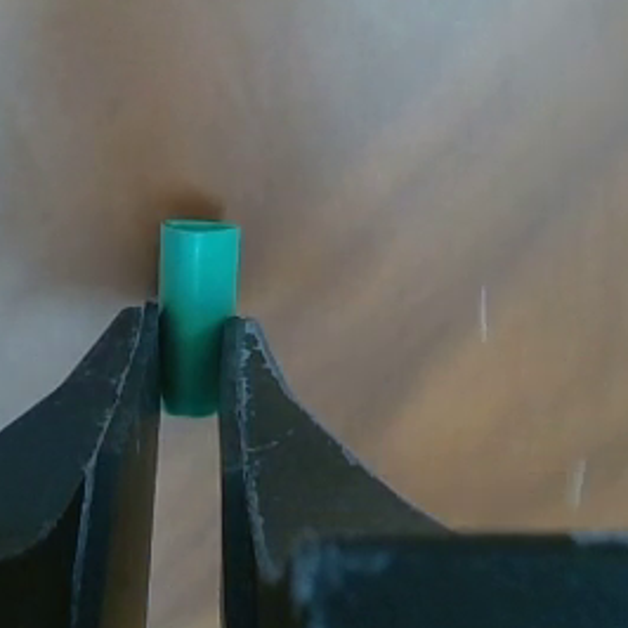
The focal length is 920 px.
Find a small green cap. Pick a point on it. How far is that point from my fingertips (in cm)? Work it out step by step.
Where the fingertips would meet: at (190, 332), depth ≈ 14.8 cm
Small green cap: at (197, 249), depth ≈ 14.0 cm
Ahead = object depth − fingertip depth = 14.0 − 14.8 = -0.8 cm
Right of the fingertips ≈ 0.1 cm
Down from the fingertips ≈ -1.4 cm
Distance = √(ahead² + right² + down²) = √((-0.8)² + 0.1² + (-1.4)²) = 1.6 cm
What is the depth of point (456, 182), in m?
0.16
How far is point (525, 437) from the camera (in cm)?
18.0
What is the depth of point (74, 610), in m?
0.07
